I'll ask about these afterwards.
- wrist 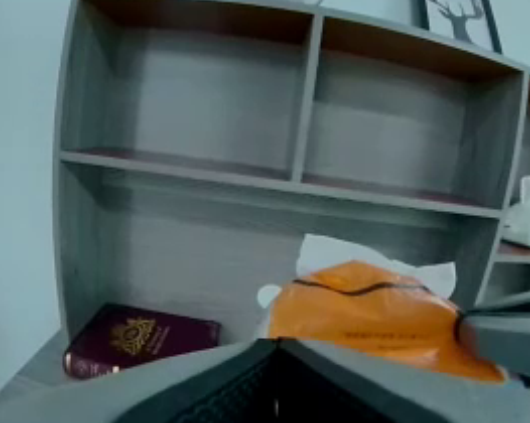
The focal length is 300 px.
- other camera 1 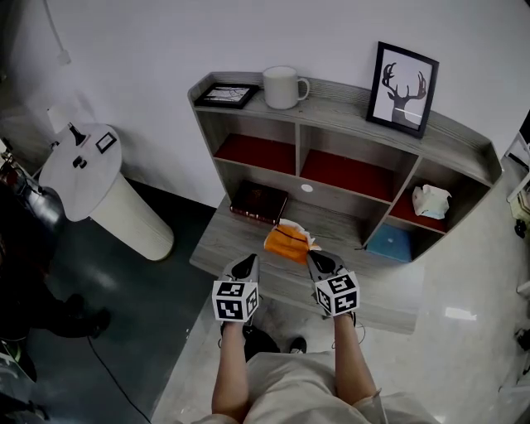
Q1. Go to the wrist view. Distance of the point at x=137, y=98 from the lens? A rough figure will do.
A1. 457 mm.

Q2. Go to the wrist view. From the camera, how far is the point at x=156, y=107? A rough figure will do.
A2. 461 mm.

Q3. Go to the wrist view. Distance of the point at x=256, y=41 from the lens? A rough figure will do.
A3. 438 mm.

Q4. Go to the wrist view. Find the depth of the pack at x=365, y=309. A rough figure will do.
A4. 163 mm.

